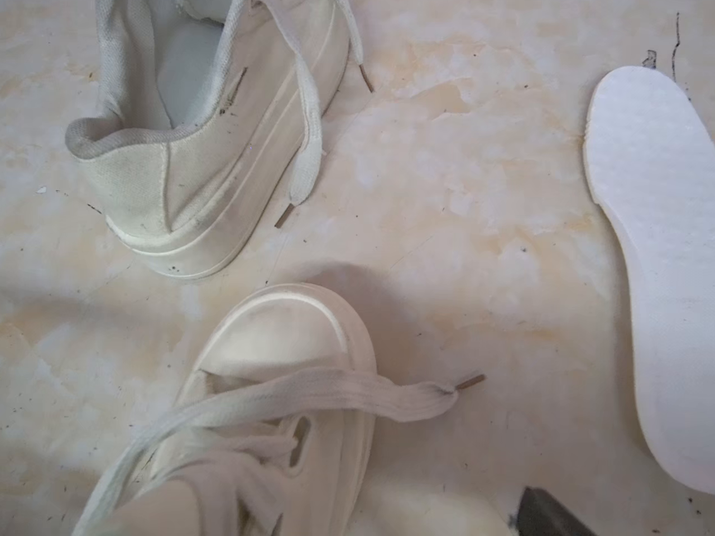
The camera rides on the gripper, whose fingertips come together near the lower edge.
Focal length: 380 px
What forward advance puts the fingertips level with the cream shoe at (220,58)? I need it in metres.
0.146 m

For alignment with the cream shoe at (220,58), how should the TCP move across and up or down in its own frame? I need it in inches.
2.5 in to the left, then 4.3 in up

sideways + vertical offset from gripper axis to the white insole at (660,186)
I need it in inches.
7.3 in to the right, then 2.0 in up

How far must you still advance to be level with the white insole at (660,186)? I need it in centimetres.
17.4 cm

